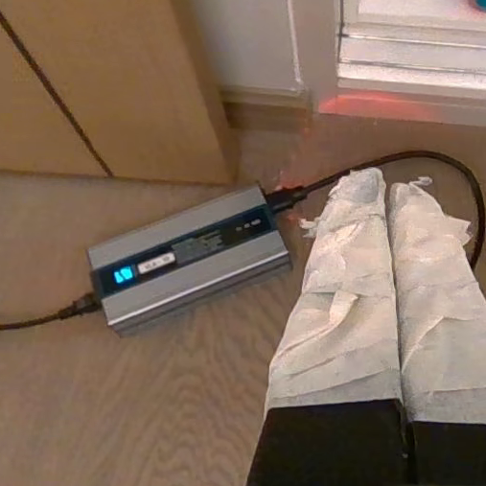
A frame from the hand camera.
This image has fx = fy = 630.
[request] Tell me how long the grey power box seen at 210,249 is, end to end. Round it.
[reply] About 0.22 m.
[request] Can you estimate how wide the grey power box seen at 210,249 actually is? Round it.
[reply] About 0.11 m.
